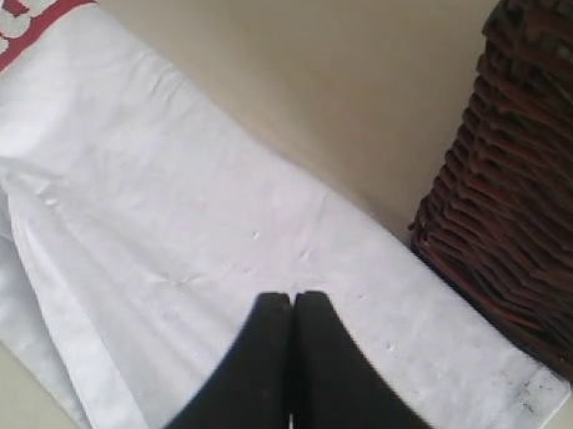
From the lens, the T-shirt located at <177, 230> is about 39.1 centimeters away.
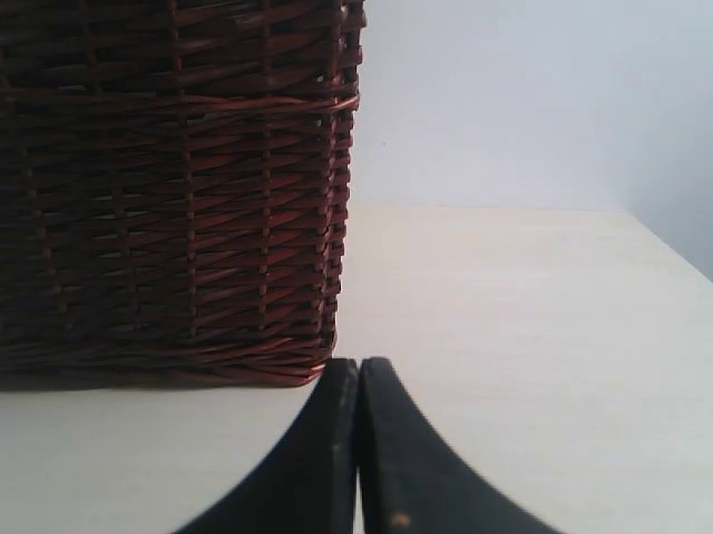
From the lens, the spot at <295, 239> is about 33.1 centimeters away.
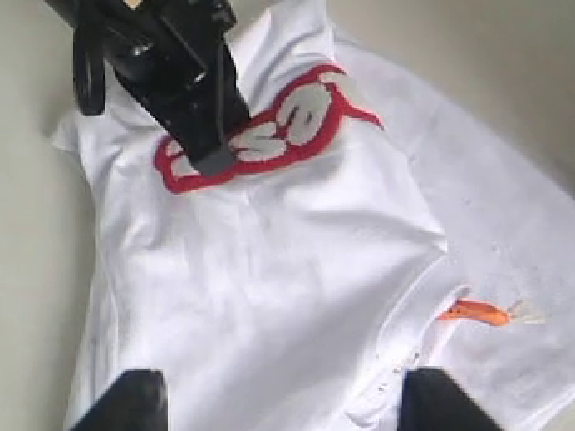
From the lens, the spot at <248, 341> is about 45.3 centimeters away.
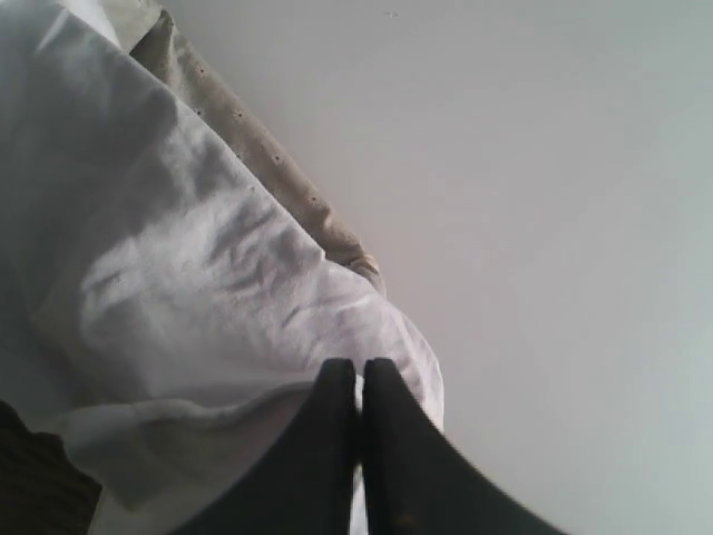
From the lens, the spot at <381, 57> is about 45.6 centimeters away.
